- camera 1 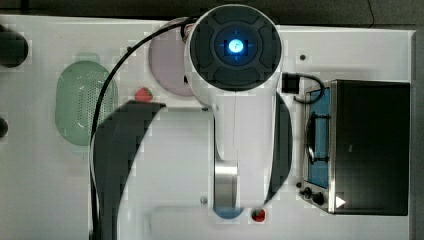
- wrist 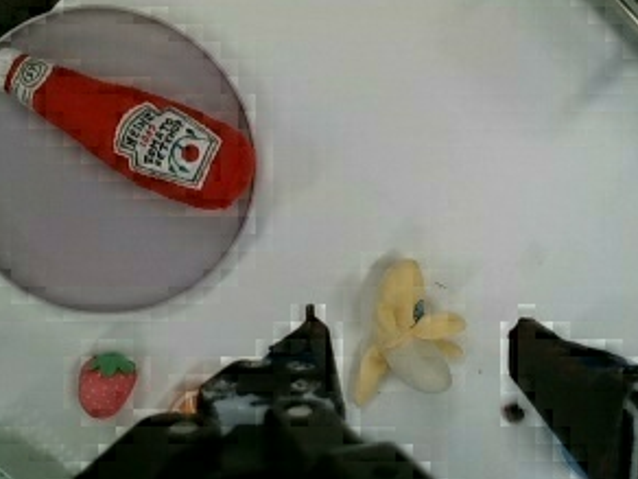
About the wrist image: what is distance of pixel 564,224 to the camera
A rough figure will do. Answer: About 573 mm.
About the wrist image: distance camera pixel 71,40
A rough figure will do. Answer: About 550 mm.
